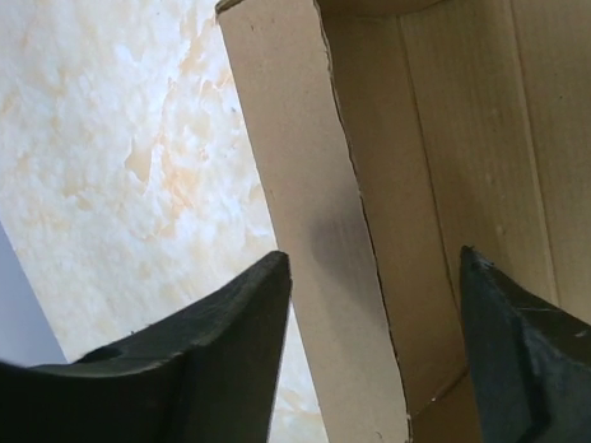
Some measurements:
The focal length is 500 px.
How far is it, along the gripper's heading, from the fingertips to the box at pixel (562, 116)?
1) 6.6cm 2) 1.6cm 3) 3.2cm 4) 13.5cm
1
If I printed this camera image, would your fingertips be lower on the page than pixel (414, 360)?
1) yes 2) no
2
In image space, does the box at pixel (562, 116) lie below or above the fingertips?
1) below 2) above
2
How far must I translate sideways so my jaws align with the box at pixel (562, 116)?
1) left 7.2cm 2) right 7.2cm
2
